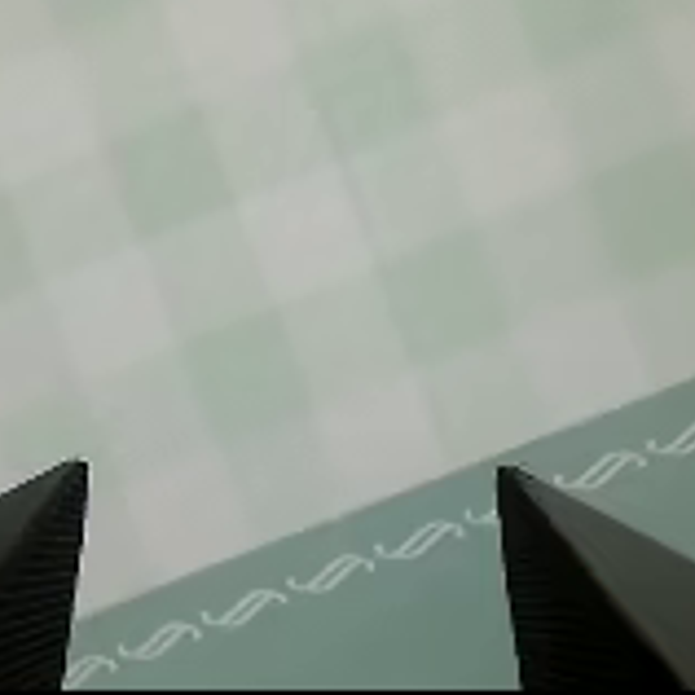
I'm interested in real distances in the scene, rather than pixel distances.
Point [464, 50] and point [252, 486] are 175 millimetres apart.
The range from the camera to point [252, 85] is 379 millimetres.
Along the camera's viewing axis, point [428, 415] is 387 millimetres out.
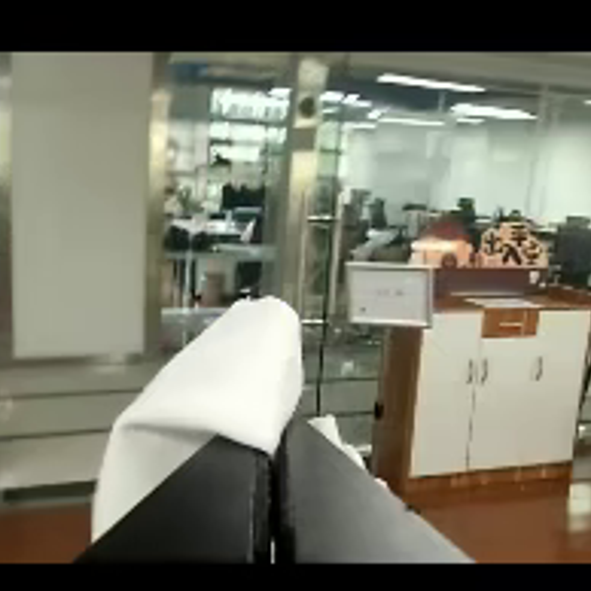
Point [525, 373] and point [385, 321] are 555 millimetres apart.
The range from the camera to point [501, 351] is 1688 millimetres.
Along the camera's viewing axis, point [525, 373] is 1726 millimetres out.
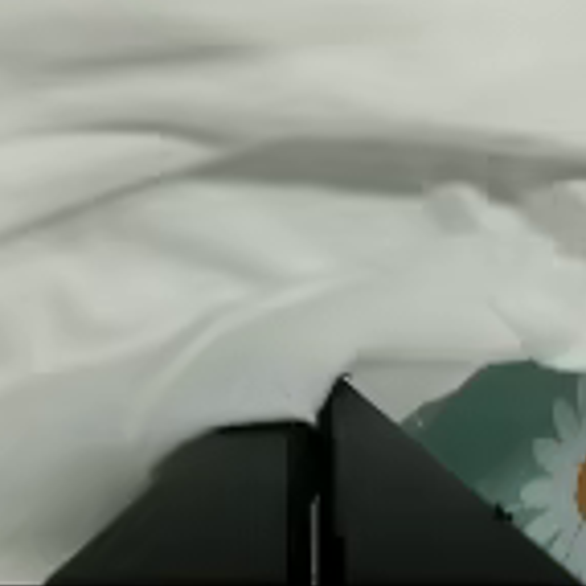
Point [530, 440] and point [538, 391] are 22 millimetres apart.
The range from the camera to point [542, 440] is 439 millimetres.
Along the camera's viewing axis, point [530, 518] is 442 millimetres out.
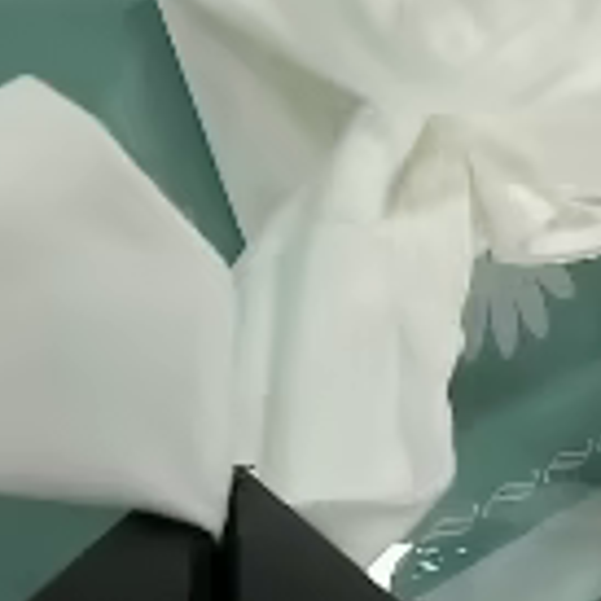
Point [519, 366] and point [581, 348] are 38 millimetres apart.
The range from the camera to point [274, 177] is 312 millimetres.
Along the camera's viewing axis, point [454, 515] is 395 millimetres out.
